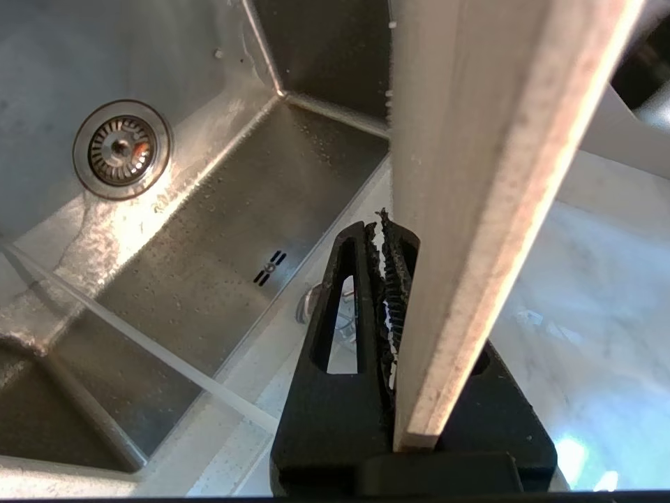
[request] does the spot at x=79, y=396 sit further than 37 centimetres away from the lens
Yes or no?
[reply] yes
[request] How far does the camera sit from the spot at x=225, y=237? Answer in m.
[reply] around 0.566 metres
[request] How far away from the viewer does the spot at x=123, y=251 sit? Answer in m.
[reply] around 0.557 metres
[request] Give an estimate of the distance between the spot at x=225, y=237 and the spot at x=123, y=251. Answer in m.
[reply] around 0.126 metres
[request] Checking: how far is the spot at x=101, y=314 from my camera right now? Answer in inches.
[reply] around 21.1 inches
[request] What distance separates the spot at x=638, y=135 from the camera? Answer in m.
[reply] around 0.590 metres
